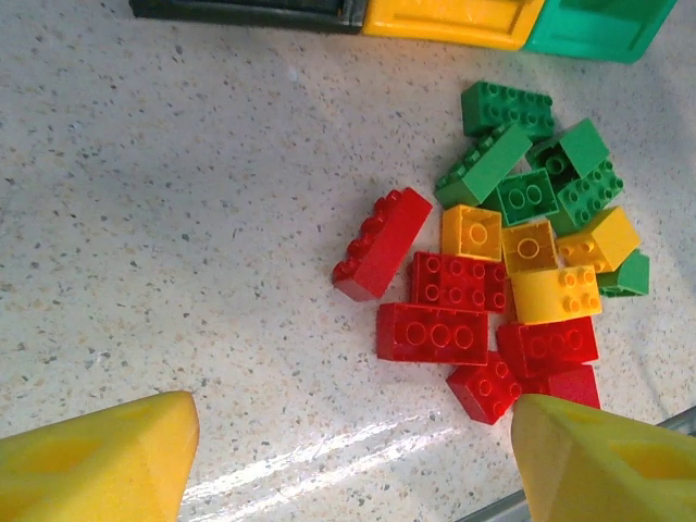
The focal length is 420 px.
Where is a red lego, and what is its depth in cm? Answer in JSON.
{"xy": [375, 255], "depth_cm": 22.3}
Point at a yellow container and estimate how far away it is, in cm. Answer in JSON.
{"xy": [498, 24], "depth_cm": 27.0}
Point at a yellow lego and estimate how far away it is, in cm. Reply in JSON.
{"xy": [607, 241], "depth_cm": 28.7}
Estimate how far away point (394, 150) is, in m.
0.27
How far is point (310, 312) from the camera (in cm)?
23.8
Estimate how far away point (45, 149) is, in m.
0.20
